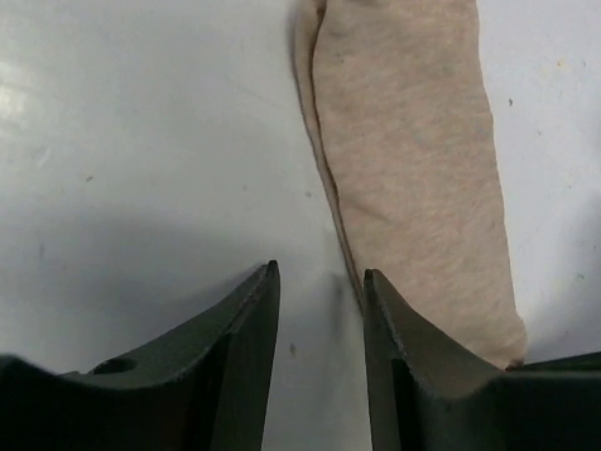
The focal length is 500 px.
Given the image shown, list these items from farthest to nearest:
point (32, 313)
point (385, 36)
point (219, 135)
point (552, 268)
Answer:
1. point (552, 268)
2. point (385, 36)
3. point (219, 135)
4. point (32, 313)

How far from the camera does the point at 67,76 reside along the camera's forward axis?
12.6cm

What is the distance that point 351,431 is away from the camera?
0.18m

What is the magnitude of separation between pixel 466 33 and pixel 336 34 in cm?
5.9

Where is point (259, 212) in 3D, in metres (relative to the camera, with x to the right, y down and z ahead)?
(-0.012, -0.004, 0.154)

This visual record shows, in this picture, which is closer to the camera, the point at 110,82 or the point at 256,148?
the point at 110,82

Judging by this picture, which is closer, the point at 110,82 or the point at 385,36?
the point at 110,82

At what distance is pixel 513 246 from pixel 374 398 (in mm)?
133

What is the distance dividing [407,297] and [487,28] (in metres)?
0.12

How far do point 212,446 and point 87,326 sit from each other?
0.220ft

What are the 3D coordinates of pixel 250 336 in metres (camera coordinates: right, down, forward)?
(-0.010, 0.024, 0.108)

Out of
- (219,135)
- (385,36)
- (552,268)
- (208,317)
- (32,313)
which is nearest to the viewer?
(208,317)

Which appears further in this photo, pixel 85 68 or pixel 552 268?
pixel 552 268

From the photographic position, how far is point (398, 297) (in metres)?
0.12

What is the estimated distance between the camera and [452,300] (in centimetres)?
18.9

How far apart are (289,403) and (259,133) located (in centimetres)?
8.8

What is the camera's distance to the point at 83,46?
0.418 ft

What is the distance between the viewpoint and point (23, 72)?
12.1 centimetres

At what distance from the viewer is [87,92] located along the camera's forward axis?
0.422 ft

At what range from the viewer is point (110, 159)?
0.433 feet

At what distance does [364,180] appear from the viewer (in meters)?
0.17

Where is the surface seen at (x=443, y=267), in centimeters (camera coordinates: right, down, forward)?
(5.5, 1.6, 18.6)

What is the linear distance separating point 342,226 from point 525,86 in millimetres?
117
